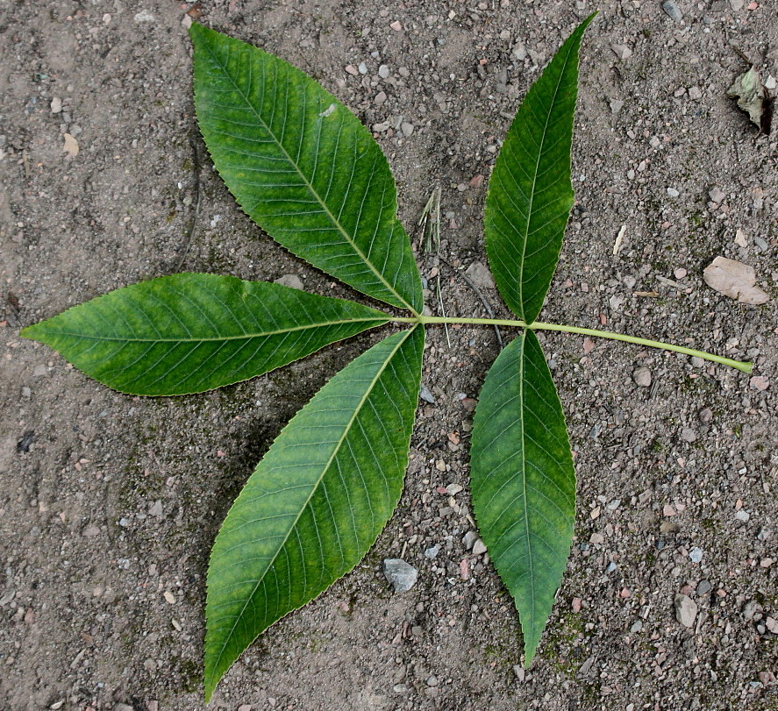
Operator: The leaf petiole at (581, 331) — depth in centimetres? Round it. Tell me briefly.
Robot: Close to 49 cm.
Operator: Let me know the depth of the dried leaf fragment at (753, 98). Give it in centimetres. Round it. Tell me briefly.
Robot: I'd say 51 cm.
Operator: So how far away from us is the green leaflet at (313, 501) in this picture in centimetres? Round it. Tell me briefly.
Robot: That's 46 cm.
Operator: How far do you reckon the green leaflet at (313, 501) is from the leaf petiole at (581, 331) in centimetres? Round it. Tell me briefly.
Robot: Around 15 cm, point to point.
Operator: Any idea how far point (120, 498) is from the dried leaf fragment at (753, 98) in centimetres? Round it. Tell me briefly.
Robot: Best guess: 37 cm.
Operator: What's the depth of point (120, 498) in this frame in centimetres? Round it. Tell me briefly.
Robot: About 50 cm from the camera.
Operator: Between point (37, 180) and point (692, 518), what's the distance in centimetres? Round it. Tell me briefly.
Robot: Looks like 36 cm.
